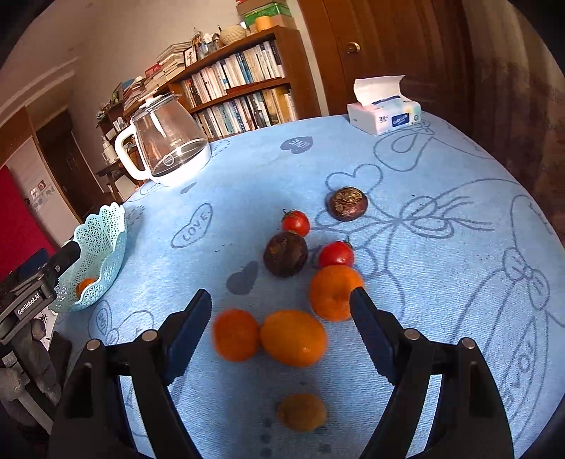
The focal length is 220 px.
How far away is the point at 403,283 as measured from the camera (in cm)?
14.9

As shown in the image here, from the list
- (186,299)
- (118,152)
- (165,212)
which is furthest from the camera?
(118,152)

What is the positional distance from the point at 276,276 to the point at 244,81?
1.137m

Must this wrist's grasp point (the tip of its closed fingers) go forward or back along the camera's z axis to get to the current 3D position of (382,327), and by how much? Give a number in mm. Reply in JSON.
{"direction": "back", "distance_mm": 55}

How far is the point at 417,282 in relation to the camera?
0.144 metres

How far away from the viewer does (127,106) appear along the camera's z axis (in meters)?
1.299

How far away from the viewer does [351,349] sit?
12.8 centimetres

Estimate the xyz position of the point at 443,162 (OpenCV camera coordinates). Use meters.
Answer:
(0.232, -0.100, 0.234)

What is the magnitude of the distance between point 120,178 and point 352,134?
320.6 cm

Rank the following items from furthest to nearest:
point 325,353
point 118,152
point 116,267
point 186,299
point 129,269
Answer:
1. point 118,152
2. point 129,269
3. point 116,267
4. point 186,299
5. point 325,353

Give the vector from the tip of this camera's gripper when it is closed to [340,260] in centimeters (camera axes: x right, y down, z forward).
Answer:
(4.4, -1.5, 3.0)

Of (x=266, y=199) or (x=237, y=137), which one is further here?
(x=237, y=137)

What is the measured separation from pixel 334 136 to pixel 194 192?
26.7 centimetres

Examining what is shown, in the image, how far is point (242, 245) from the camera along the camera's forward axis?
0.231m

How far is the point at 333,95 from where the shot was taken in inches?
38.06

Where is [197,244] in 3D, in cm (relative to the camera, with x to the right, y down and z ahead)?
(-10.2, 1.5, 25.2)

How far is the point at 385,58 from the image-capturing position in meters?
0.693

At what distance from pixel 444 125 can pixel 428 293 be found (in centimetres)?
39.0

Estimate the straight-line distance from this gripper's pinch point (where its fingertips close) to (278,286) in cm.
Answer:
5.4

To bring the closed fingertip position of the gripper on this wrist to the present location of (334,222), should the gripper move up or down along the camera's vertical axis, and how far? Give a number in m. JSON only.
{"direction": "up", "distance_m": 0.046}

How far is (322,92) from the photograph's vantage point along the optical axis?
38.55 inches

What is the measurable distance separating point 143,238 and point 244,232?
0.620ft

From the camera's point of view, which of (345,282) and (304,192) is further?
(304,192)

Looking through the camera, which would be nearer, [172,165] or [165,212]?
[165,212]

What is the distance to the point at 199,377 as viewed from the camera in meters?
0.135

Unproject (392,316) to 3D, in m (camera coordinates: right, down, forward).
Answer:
(0.048, 0.036, 0.080)

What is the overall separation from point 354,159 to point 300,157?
3.48 inches
